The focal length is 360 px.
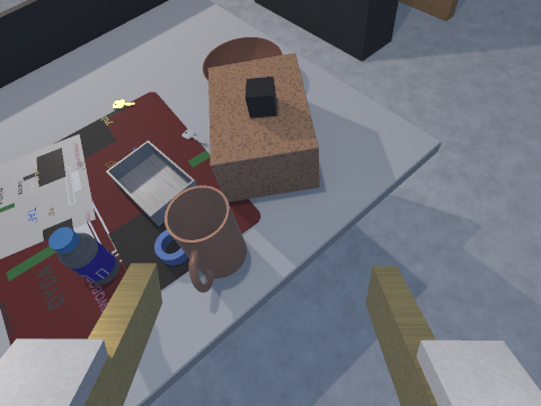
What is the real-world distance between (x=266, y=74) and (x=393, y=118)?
231 millimetres

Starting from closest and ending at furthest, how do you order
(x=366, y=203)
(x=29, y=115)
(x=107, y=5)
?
(x=366, y=203) < (x=29, y=115) < (x=107, y=5)

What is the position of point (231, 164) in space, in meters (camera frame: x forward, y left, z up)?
(0.480, 0.052, 0.052)

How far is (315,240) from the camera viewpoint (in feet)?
1.658

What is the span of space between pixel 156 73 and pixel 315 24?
4.238 ft

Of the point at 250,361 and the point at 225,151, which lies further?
the point at 250,361

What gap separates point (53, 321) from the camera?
488mm

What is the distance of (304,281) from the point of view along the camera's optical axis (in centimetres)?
115.4

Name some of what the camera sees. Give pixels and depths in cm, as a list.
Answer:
- tray (150, 179): 59.6 cm
- bottle (85, 255): 45.1 cm
- bowl (240, 52): 73.2 cm
- mug (201, 221): 49.5 cm
- block (260, 97): 48.3 cm
- box (262, 141): 48.9 cm

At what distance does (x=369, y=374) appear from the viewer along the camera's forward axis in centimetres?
98.8

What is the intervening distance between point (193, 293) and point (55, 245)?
178mm

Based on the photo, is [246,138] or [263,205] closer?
[246,138]

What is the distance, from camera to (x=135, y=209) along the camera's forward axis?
0.572 meters

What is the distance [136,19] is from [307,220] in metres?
0.708

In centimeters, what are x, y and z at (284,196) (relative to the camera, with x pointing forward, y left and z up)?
(55.1, -2.2, 1.0)

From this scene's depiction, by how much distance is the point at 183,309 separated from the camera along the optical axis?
1.563ft

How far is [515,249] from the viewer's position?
1.121m

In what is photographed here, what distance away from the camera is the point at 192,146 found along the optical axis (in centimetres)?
63.0
